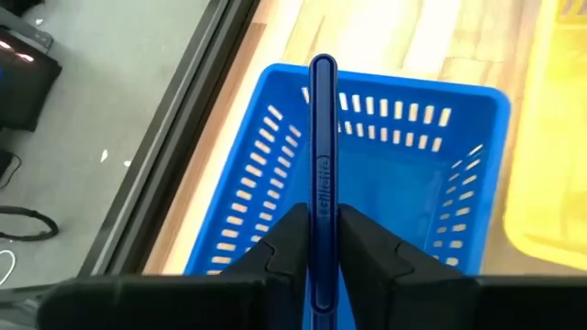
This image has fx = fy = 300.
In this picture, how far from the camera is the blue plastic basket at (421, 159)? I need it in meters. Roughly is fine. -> 0.17
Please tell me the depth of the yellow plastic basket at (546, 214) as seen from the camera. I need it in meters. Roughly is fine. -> 0.14
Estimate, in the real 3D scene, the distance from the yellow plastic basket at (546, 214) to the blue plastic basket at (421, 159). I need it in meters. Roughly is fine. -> 0.06
